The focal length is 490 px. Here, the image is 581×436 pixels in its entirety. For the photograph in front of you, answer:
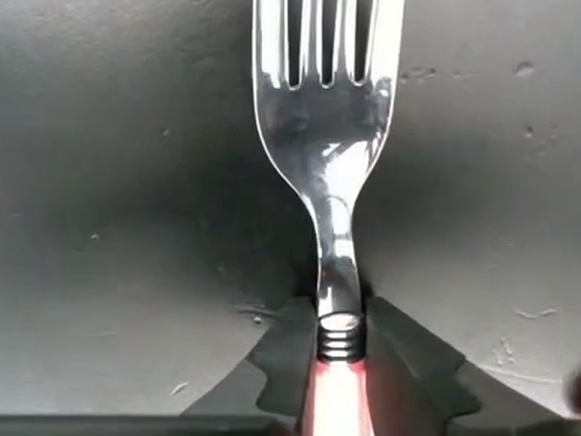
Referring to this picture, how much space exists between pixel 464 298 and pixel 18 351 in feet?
0.330

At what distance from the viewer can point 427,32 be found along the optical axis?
9.0 centimetres

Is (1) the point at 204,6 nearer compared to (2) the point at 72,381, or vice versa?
(1) the point at 204,6

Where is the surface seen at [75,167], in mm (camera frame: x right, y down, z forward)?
(-41, -10, 94)

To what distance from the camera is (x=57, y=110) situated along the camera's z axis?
0.090 metres

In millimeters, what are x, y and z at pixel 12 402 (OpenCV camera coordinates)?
(-64, 43, 110)

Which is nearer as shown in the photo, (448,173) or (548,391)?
(448,173)

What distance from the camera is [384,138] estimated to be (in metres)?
0.090

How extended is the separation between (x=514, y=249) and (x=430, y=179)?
27 mm

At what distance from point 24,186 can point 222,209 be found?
0.126 ft

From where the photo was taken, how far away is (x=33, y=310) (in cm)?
10.3

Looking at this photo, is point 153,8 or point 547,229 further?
point 547,229

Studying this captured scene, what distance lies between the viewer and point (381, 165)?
98 millimetres

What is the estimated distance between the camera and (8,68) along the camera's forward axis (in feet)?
0.285

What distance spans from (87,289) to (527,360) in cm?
10.4

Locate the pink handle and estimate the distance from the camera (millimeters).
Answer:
(334,399), 95 millimeters

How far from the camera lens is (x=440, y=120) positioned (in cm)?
9.6

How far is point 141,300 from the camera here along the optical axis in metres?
0.104
